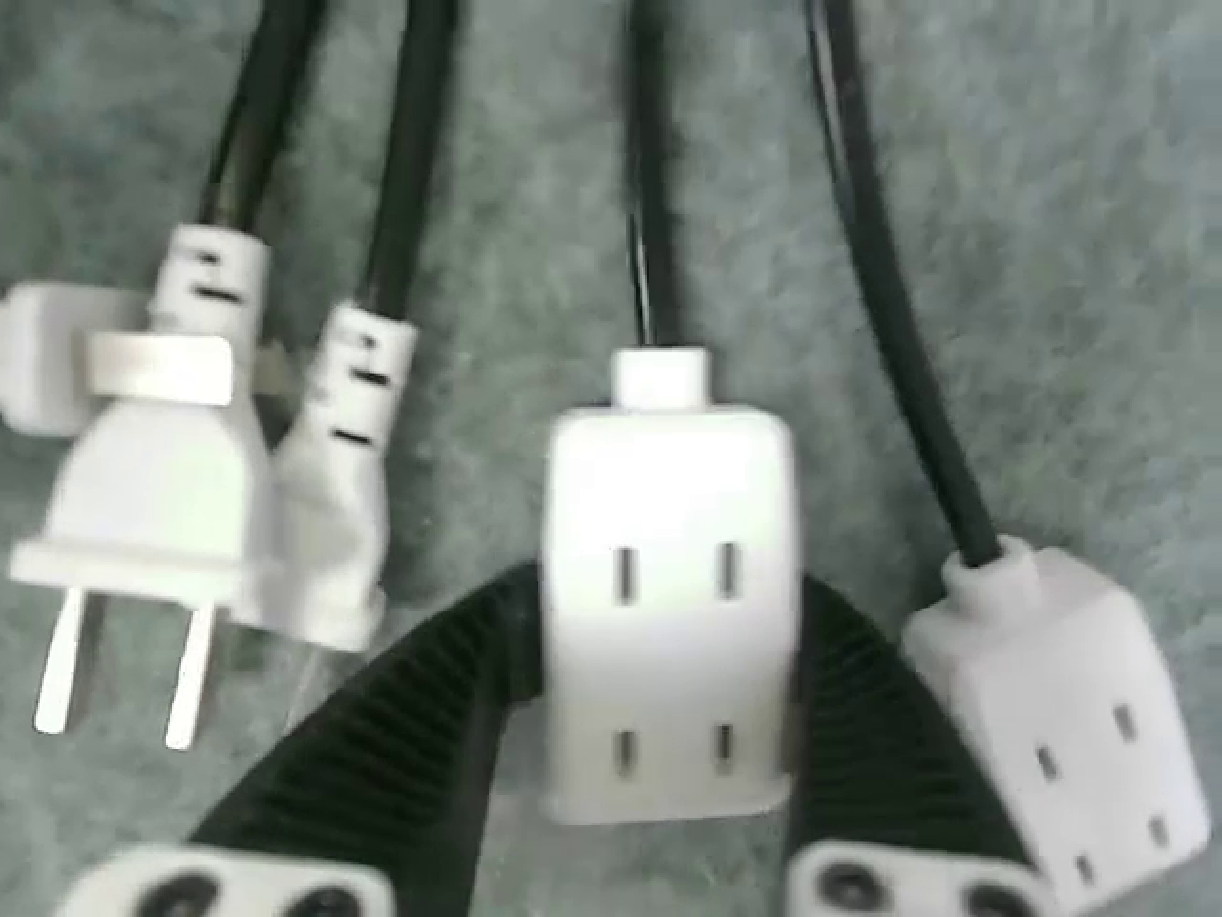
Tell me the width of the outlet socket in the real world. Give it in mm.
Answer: Around 31 mm
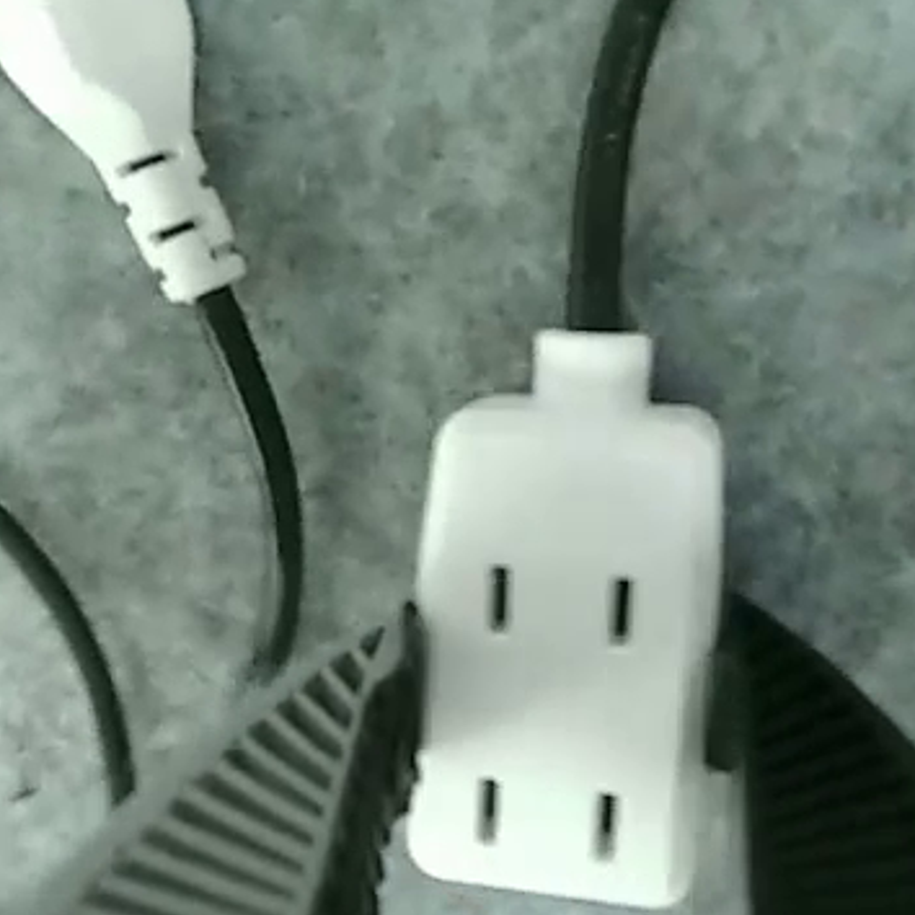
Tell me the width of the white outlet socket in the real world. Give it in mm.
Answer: Around 29 mm
